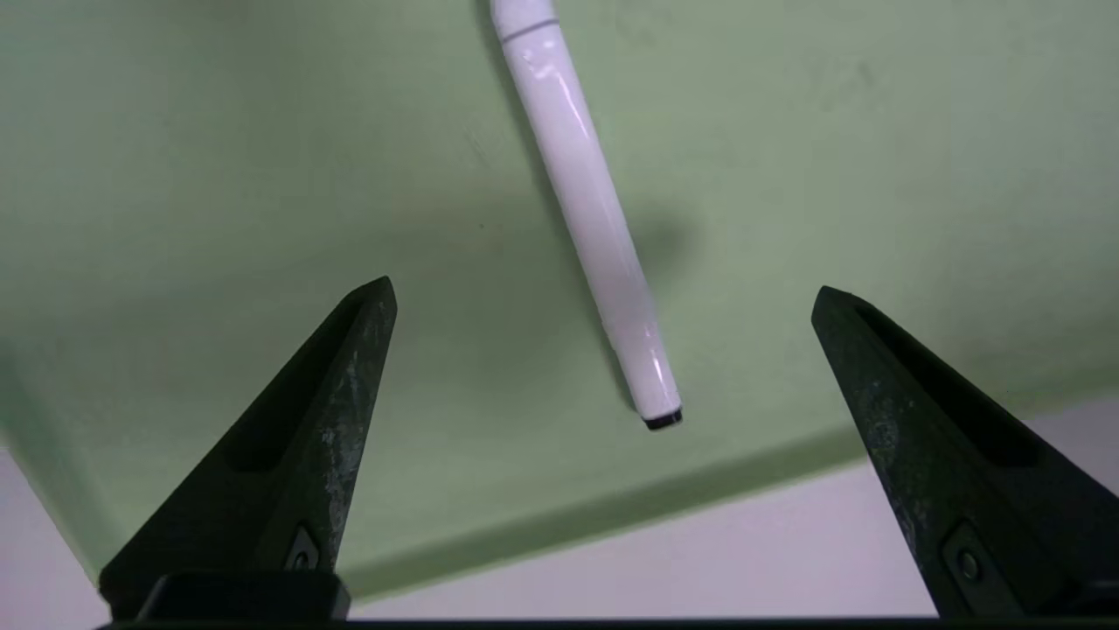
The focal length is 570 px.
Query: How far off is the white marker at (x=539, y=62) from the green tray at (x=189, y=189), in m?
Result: Roughly 0.105 m.
